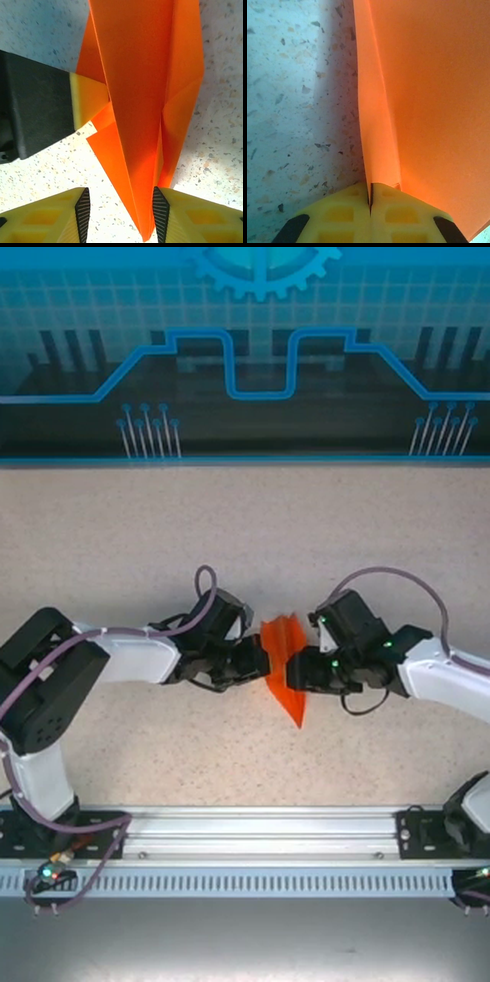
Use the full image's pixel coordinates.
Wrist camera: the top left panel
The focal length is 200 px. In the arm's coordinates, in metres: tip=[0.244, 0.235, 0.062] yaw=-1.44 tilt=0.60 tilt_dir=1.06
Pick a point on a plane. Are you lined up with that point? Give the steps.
Plane: at (143, 102)
Where the gripper would land, going straight down: (146, 174)
Error right in the image ≈ 0.000 m
Error up in the image ≈ 0.043 m
Image right, in the arm's axes = (cos(yaw), sin(yaw)) = (cos(-1.44), sin(-1.44)) = (0.130, -0.991)
Image up, in the arm's axes = (-sin(yaw), cos(yaw)) = (0.991, 0.130)
Move = error right * image right + error up * image up = 0.000 * (0.130, -0.991) + 0.043 * (0.991, 0.130) = (0.043, 0.006) m
Goal = tip + move = (0.244, 0.235) + (0.043, 0.006) = (0.287, 0.241) m
Length of the move = sqrt(0.043^2 + 0.006^2) = 0.043 m
Lined up (within 0.02 m)? 0.043 >= 0.02, so no
